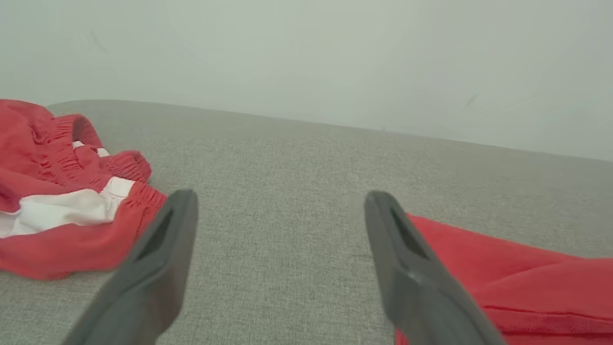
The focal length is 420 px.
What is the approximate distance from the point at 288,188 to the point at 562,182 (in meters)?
0.270

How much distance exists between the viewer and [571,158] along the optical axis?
0.478 m

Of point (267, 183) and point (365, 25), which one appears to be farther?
point (365, 25)

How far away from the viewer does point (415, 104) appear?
0.674m

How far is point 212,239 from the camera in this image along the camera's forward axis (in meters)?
0.273

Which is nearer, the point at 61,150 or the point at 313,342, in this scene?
the point at 313,342

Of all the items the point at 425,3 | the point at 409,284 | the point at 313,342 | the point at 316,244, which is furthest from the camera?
the point at 425,3

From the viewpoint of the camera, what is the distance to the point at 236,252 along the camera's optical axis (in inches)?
10.46

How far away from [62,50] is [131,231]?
54.0 centimetres

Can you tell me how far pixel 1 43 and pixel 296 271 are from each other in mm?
673

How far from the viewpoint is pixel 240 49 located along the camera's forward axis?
2.091ft

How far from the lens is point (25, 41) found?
632 mm

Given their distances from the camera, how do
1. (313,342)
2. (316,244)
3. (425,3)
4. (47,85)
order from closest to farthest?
(313,342)
(316,244)
(425,3)
(47,85)

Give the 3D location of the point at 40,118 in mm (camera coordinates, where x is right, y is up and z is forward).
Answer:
(-229, 48, 340)

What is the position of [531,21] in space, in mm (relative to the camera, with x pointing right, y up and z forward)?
(312, 211, 615)

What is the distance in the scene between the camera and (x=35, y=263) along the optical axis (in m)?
0.219

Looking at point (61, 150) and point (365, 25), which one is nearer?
point (61, 150)

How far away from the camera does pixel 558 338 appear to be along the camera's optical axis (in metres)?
0.238

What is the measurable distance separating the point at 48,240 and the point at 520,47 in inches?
25.58

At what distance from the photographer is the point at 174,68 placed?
65.0 centimetres

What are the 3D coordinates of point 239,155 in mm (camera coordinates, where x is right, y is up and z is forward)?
(-62, 16, 380)

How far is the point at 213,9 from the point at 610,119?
62.7 centimetres

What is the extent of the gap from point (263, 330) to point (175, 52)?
1.740 ft
